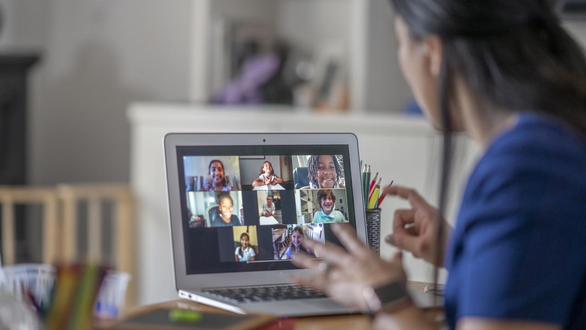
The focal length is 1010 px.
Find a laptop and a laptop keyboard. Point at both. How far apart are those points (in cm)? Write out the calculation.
Laptop: at (258, 216), depth ≈ 149.5 cm
Laptop keyboard: at (265, 294), depth ≈ 145.5 cm
Offset across the image ≈ 11.1 cm
Depth offset = 149.5 − 145.5 = 4.0 cm
Distance = √(offset across the image² + depth offset²) = √(11.1² + 4.0²) = 11.8 cm
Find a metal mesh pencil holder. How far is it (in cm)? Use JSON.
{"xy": [373, 229], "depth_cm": 154.4}
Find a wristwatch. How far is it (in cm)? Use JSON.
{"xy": [386, 298], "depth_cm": 121.1}
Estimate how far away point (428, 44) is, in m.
1.25
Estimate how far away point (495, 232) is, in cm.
115.3
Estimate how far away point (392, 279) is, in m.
1.23
